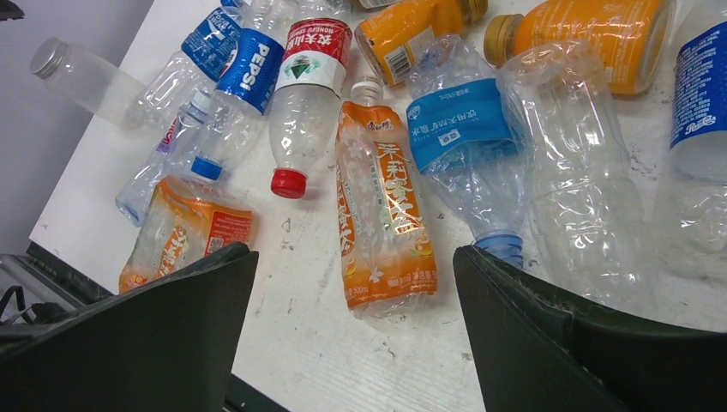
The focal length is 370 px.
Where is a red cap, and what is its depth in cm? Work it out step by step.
Pixel: (289, 179)
Edge pixels: (272, 180), (305, 186)
Size in pixels = sqrt((305 - 272)^2 + (186 - 180)^2) = 34 px
Physical size ≈ 3.0 cm
Distance from the camera = focal length * physical size / size in pixels = 370 * 3.0 / 34 = 32.6 cm
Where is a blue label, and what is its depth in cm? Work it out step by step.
Pixel: (249, 79)
Edge pixels: (240, 98), (269, 37)
Size in pixels = sqrt((269 - 240)^2 + (98 - 37)^2) = 68 px
Physical size ≈ 7.5 cm
Distance from the camera = focal length * physical size / size in pixels = 370 * 7.5 / 68 = 40.8 cm
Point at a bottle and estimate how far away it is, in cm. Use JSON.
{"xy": [306, 98], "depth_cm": 34.9}
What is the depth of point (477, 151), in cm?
27.6
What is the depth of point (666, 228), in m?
0.229
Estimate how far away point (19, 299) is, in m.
0.517
